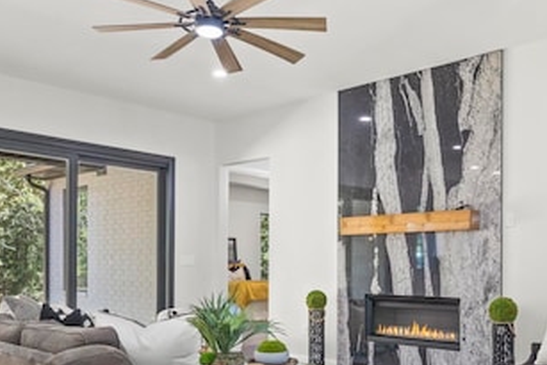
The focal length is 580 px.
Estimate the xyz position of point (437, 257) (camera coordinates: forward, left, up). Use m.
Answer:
(5.14, -1.49, -0.68)

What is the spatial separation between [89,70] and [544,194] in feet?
13.7

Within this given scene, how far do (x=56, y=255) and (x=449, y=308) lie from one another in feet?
13.3

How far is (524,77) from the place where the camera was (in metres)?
4.78

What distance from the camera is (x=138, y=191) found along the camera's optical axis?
710 cm

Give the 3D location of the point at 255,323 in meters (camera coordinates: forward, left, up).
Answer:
(2.33, 0.07, -0.58)

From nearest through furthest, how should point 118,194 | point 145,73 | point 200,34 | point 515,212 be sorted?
point 200,34
point 515,212
point 145,73
point 118,194

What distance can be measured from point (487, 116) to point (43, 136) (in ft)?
14.1

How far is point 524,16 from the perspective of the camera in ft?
13.9

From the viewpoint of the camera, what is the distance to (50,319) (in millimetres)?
3519

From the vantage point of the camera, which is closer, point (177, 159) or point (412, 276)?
point (412, 276)

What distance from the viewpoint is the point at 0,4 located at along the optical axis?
4.29m

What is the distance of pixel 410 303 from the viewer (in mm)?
5299

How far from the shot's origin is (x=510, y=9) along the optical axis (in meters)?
4.14

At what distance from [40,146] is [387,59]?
3.56 m

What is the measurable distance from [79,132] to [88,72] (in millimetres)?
890

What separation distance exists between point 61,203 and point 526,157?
4616mm

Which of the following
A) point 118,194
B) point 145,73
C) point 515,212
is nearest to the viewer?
point 515,212

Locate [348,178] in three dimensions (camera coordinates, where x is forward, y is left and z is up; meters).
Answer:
(5.95, -0.78, 0.02)

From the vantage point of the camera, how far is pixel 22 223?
6051 millimetres

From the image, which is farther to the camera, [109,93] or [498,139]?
[109,93]

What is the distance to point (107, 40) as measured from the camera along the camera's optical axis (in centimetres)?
491

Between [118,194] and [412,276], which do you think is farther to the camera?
[118,194]
